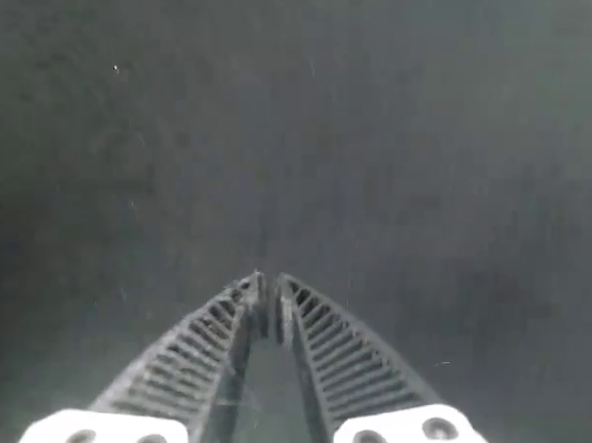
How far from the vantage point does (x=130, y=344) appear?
21.7 cm

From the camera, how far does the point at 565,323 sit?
0.251 metres

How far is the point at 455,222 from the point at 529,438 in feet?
0.395

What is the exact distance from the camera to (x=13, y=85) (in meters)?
0.236

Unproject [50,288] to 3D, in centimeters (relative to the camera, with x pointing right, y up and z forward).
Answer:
(-12.0, -3.3, 21.8)

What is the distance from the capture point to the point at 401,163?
0.258 meters

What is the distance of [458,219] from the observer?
256 mm

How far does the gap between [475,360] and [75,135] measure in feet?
0.803

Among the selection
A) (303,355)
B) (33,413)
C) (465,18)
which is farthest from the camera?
(465,18)

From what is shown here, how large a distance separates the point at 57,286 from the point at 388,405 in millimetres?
188

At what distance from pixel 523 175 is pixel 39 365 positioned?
281mm

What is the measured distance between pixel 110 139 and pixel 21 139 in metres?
0.044

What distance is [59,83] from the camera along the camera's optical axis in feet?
0.786

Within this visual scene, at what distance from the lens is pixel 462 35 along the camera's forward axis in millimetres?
279

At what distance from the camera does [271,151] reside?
248 millimetres

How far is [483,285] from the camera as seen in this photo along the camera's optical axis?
250 millimetres

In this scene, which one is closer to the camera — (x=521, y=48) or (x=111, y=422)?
(x=111, y=422)

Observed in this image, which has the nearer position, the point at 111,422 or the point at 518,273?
the point at 111,422

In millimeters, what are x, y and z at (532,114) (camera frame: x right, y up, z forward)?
(147, 66, 276)

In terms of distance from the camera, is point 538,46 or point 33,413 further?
point 538,46

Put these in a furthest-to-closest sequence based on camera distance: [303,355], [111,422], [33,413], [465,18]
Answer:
1. [465,18]
2. [33,413]
3. [303,355]
4. [111,422]

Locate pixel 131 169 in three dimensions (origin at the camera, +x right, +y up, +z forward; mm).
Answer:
(-87, 28, 235)

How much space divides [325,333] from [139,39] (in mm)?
216
